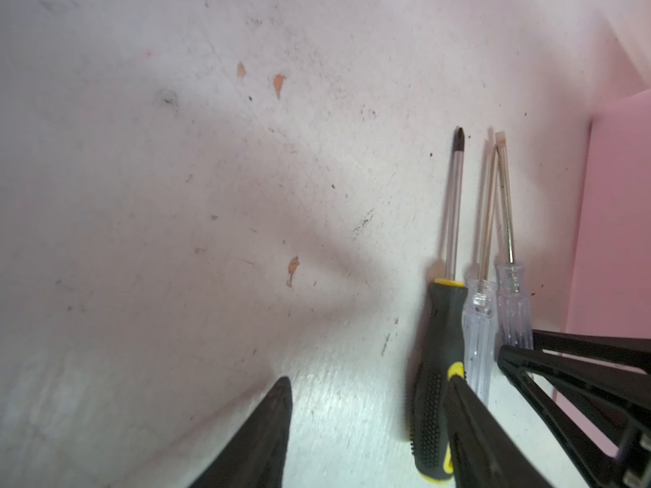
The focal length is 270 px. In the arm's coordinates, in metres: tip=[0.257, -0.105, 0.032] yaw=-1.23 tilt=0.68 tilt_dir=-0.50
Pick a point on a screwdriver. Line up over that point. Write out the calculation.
Screwdriver: at (514, 314)
Spot straight below the gripper: (333, 366)
Error right in the image ≈ 0.110 m
Error up in the image ≈ 0.008 m
Image right, in the arm's axes = (cos(yaw), sin(yaw)) = (cos(-1.23), sin(-1.23)) = (0.334, -0.942)
Image up, in the arm's axes = (-sin(yaw), cos(yaw)) = (0.942, 0.334)
Move = error right × image right + error up × image up = 0.110 × (0.334, -0.942) + 0.008 × (0.942, 0.334) = (0.044, -0.101) m
New position = tip + move = (0.257, -0.105) + (0.044, -0.101) = (0.301, -0.206) m
Length of the move = √(0.044² + (-0.101)²) = 0.110 m
Already lined up (within 0.02 m)? 0.110 ≥ 0.02, so no
